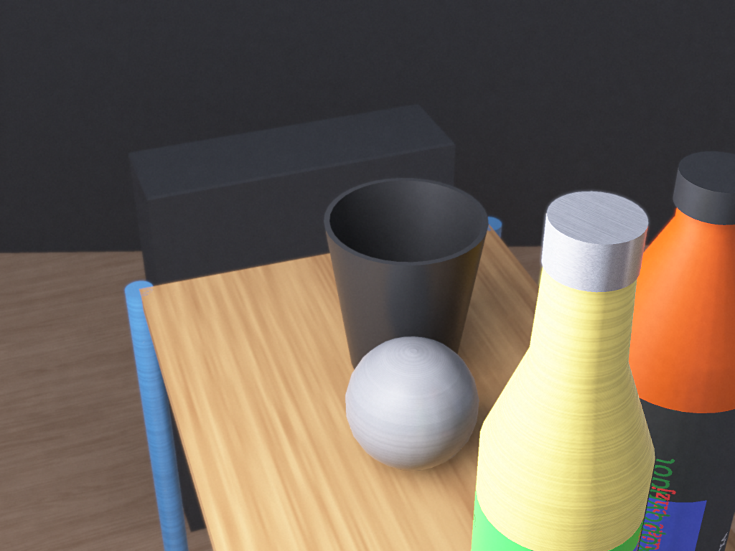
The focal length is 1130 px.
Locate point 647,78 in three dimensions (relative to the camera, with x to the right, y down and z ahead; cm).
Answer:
(76.9, -54.1, 311.5)

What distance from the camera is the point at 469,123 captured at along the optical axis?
3182mm

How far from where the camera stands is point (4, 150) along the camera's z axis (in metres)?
3.20

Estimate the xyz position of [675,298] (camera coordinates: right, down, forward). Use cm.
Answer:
(11.2, 0.8, 41.2)

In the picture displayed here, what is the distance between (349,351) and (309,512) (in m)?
0.11

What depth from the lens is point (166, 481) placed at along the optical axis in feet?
2.59

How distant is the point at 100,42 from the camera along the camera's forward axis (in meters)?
3.02

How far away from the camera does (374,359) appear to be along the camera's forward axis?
0.55m

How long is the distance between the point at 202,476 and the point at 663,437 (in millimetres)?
244

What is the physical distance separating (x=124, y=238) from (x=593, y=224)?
3145mm

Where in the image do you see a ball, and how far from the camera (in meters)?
(412, 403), 0.535 meters

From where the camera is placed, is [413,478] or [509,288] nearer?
[413,478]

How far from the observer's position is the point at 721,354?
41.1 cm

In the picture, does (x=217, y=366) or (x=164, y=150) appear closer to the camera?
(x=217, y=366)

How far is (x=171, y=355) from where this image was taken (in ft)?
2.14

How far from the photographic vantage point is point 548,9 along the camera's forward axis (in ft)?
9.83

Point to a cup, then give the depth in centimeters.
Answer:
[404, 236], 64.7 centimeters

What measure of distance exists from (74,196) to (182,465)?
3.957 ft

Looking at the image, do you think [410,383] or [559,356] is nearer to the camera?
[559,356]
